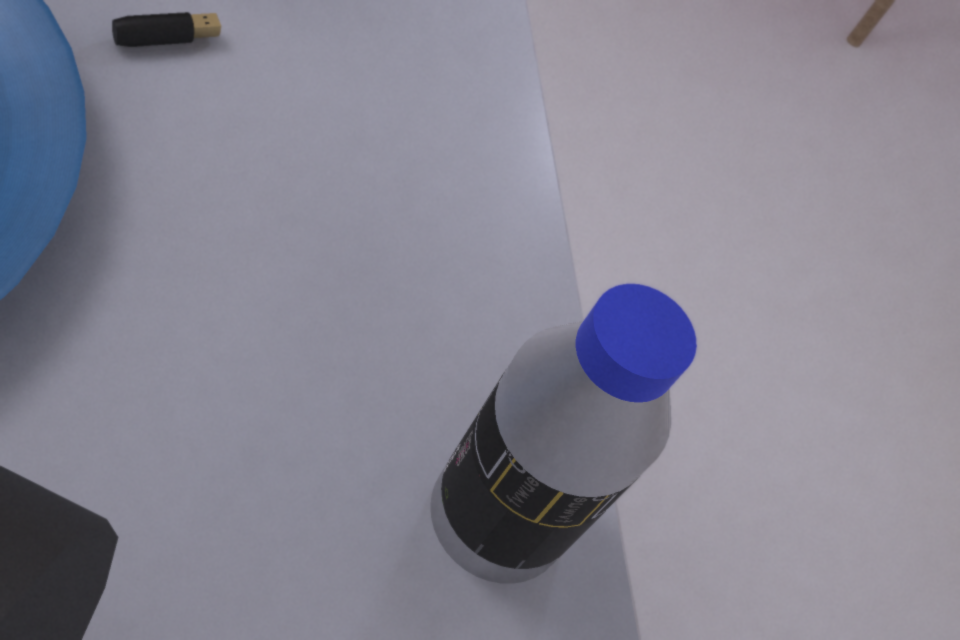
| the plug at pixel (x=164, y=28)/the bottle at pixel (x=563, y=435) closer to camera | the bottle |
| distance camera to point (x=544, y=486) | 0.314 meters |
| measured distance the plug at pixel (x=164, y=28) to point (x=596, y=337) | 0.267 meters |
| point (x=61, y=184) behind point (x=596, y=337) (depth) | 0.099 meters |
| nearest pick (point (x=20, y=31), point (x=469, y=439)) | point (x=469, y=439) |
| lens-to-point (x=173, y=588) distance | 0.341 meters |
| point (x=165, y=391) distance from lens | 0.377 meters |
